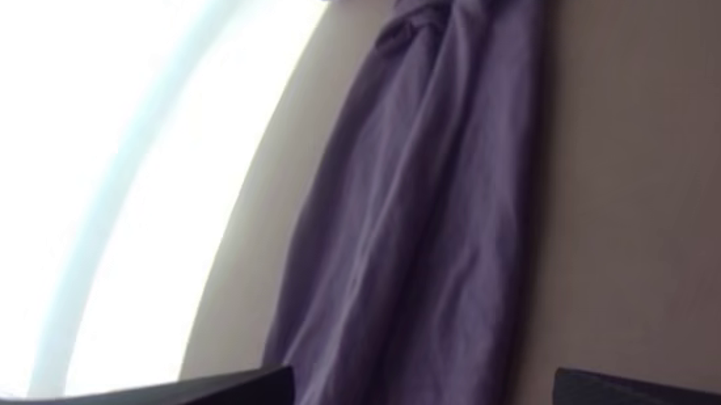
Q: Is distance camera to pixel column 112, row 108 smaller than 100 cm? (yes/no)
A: yes
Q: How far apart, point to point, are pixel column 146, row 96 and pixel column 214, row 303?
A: 38.8 cm
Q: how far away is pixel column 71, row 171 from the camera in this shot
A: 57.5 cm
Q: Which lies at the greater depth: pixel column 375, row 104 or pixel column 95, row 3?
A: pixel column 95, row 3
